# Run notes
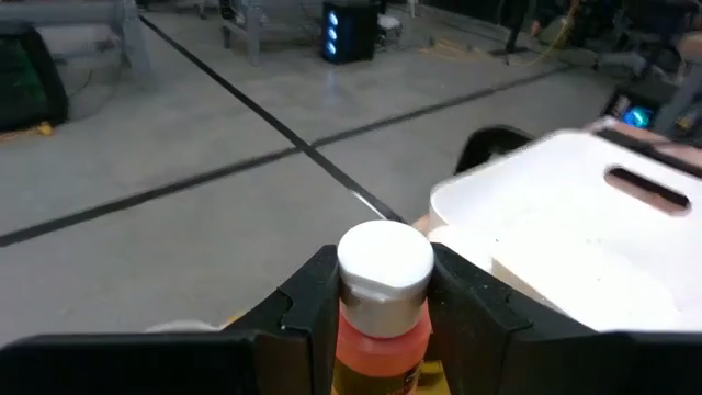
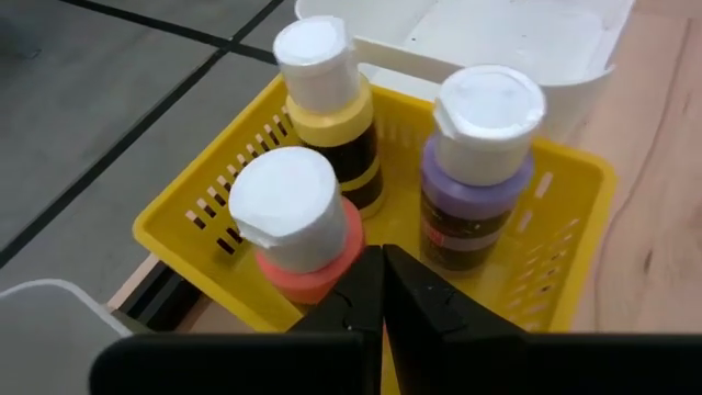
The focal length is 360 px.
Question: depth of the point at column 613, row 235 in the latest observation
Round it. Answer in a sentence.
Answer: Its depth is about 17 cm.

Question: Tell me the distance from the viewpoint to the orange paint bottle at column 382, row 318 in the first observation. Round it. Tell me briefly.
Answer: Approximately 9 cm.

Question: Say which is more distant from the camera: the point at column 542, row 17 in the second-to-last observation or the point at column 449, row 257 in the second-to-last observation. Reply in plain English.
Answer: Farther: the point at column 542, row 17 in the second-to-last observation

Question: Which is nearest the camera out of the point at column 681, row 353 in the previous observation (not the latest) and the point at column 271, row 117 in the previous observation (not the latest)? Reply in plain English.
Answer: Going with the point at column 681, row 353 in the previous observation (not the latest).

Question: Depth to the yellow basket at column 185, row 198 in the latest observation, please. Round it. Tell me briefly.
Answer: Depth: 16 cm.

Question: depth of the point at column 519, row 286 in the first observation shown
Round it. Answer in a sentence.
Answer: It's roughly 16 cm from the lens.

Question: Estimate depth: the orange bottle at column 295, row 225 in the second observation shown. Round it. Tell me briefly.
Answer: Looks like 8 cm.

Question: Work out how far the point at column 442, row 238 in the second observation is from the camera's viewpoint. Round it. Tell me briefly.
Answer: About 13 cm.

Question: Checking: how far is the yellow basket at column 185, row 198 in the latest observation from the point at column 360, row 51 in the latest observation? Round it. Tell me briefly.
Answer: Estimated: 10 cm.

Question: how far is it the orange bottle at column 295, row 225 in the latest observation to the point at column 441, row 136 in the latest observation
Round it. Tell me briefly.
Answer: Roughly 4 cm.

